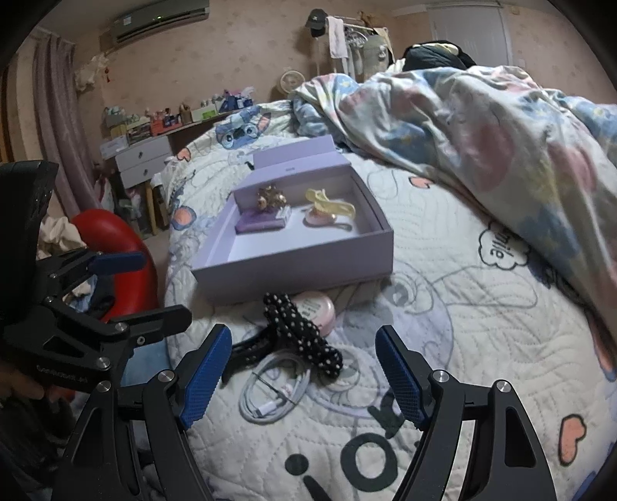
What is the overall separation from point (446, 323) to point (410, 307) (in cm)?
4.4

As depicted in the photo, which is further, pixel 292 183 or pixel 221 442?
pixel 292 183

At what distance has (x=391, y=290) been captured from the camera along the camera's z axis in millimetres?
252

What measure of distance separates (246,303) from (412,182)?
0.372m

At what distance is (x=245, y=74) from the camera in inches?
58.86

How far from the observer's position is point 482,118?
0.266 m

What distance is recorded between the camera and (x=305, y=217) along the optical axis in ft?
1.226

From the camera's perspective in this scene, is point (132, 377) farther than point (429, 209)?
No

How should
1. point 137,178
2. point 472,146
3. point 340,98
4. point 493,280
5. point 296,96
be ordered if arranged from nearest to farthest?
point 493,280
point 472,146
point 340,98
point 296,96
point 137,178

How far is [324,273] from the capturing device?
248mm

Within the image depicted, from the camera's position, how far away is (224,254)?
0.333 metres

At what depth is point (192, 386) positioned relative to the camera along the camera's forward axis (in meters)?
0.070

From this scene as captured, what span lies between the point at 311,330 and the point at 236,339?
3.49 inches

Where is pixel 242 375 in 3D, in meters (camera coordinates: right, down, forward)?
(-0.058, 0.105, 0.201)

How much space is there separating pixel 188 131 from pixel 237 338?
5.848 ft

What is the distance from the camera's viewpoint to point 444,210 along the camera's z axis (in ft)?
1.082

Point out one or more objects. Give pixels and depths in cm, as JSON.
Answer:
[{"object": "quilted cartoon bedspread", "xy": [481, 328], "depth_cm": 19.1}]

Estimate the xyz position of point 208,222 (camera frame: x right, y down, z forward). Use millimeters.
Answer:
(-183, -78, 422)
